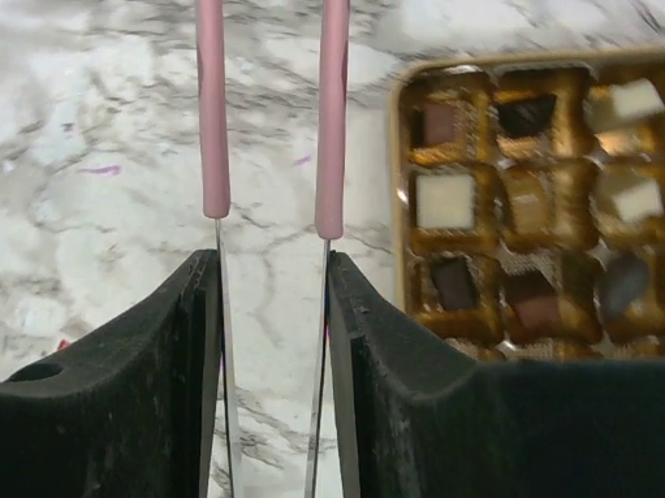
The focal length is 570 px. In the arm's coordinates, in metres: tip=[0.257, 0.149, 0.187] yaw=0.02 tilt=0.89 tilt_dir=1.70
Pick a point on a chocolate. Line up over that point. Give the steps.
Chocolate: pixel (523, 113)
Going straight down, the gripper lands at: (328, 225)
Offset right in the picture ~ 0.098 m
Offset up in the picture ~ 0.056 m
Picture right, in the arm's axes = (cos(yaw), sin(yaw)) = (cos(0.02), sin(0.02)) = (1.000, 0.020)
Picture up, in the arm's axes = (-sin(yaw), cos(yaw)) = (-0.020, 1.000)
Move = offset right * picture right + offset up * picture up = 0.098 * (1.000, 0.020) + 0.056 * (-0.020, 1.000) = (0.097, 0.058) m
Goal = tip + move = (0.257, 0.149) + (0.097, 0.058) = (0.354, 0.207) m
Distance to move = sqrt(0.097**2 + 0.058**2) = 0.113 m
Lined up to begin with (within 0.02 m)? 0.113 >= 0.02, so no
